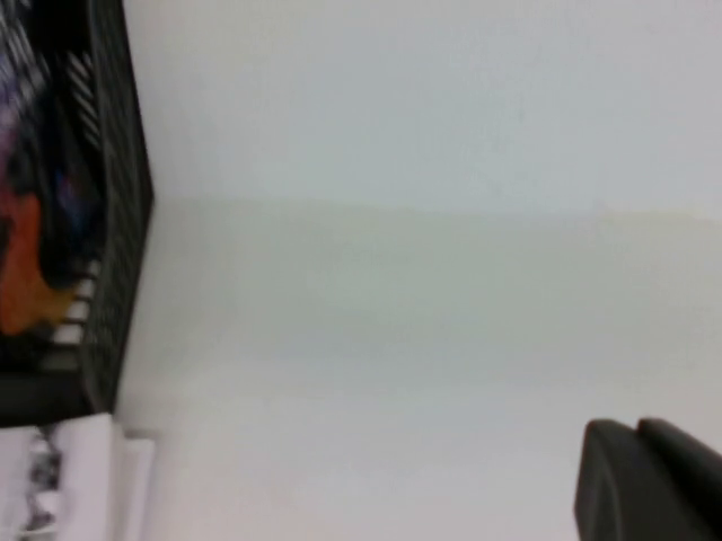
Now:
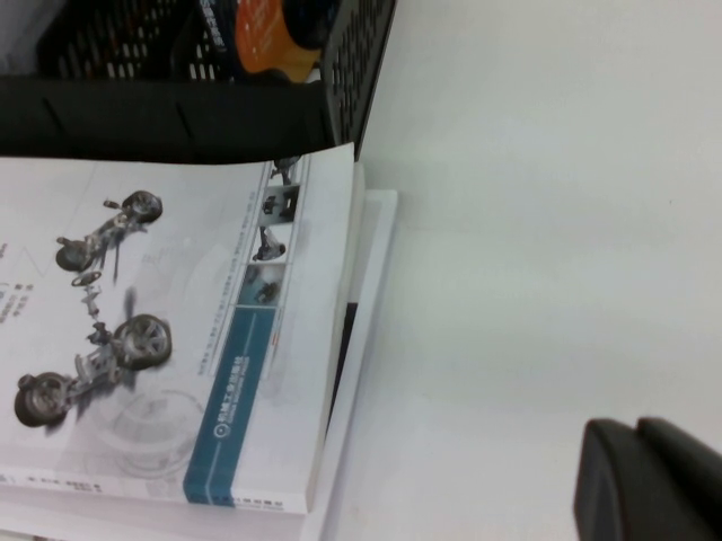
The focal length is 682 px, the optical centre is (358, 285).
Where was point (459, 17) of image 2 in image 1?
[205, 249]
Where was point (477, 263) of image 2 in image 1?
[224, 494]
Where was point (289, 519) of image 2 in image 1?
out of view
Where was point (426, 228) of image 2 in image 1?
[180, 463]
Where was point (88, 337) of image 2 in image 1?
out of view
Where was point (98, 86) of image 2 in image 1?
out of view
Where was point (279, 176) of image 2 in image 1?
[42, 441]
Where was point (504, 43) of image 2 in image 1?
[243, 275]
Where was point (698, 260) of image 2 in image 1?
[389, 474]
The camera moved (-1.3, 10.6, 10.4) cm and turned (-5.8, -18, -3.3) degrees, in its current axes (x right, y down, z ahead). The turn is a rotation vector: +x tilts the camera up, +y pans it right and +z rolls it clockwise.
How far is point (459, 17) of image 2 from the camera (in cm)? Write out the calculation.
In image 1: (205, 249)
Lens distortion: small
Without the rotation = (205, 249) rotated by (5.8, 18, 3.3) degrees = (426, 177)
Disparity in y = 177 - 17 = 160 px
Pixels from centre = 177 - 285 = -108 px
Depth = (focal length · move down - pixels from centre · move ahead) / disparity = (682 · 10.6 - (-108) · 10.4) / 160 = (7229.2 - (-1123.2)) / 160 = 8352.4 / 160 = 52.2 cm
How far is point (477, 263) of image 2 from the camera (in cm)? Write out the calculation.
In image 1: (224, 494)
Lens distortion: small
Without the rotation = (224, 494) rotated by (5.8, 18, 3.3) degrees = (432, 416)
Disparity in y = 416 - 263 = 153 px
Pixels from centre = 416 - 285 = 131 px
Depth = (focal length · move down - pixels from centre · move ahead) / disparity = (682 · 10.6 - 131 · 10.4) / 153 = (7229.2 - 1362.4) / 153 = 5866.8 / 153 = 38.3 cm
